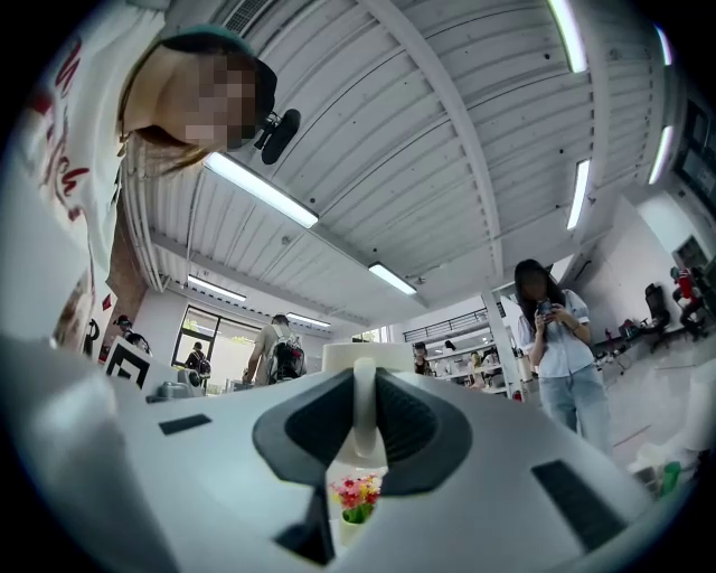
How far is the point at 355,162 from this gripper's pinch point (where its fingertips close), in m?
1.915

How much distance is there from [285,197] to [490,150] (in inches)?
86.16

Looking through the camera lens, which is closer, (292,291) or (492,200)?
(492,200)

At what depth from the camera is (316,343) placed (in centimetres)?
529.0

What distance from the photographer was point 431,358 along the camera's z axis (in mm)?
3314

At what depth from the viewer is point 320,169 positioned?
153.1 cm

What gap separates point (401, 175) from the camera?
1615mm

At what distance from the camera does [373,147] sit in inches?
53.68

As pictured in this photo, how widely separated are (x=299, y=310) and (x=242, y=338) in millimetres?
2029

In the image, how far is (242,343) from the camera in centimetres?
422.3

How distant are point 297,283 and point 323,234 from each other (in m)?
1.639

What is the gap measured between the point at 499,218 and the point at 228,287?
547.7 cm

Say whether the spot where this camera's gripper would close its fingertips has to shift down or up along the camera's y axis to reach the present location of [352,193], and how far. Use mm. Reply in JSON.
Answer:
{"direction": "up", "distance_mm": 1125}

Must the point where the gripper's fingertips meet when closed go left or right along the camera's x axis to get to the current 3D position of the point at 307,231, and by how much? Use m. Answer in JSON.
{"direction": "left", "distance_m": 0.673}

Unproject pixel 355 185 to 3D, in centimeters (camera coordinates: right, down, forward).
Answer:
(-7.9, -112.0, 170.4)

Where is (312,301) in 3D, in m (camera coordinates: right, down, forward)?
(-1.223, 0.377, 4.057)

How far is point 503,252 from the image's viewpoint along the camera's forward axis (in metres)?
2.681

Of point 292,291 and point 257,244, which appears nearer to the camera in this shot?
point 257,244

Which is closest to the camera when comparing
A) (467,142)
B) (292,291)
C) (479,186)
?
(467,142)

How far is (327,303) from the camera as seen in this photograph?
4.186m

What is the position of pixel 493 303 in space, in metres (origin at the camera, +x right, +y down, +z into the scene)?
(2.817, 0.375, 3.076)

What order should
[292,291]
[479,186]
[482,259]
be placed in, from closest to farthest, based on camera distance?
[479,186]
[482,259]
[292,291]

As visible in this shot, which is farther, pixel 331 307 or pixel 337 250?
pixel 331 307

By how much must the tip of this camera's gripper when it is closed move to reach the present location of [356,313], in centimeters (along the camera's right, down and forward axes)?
(-16.5, 74.0, 469.2)

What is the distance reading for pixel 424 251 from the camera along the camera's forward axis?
2.679 meters

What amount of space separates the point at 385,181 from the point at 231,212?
202.2 cm

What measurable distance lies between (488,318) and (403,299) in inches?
77.48
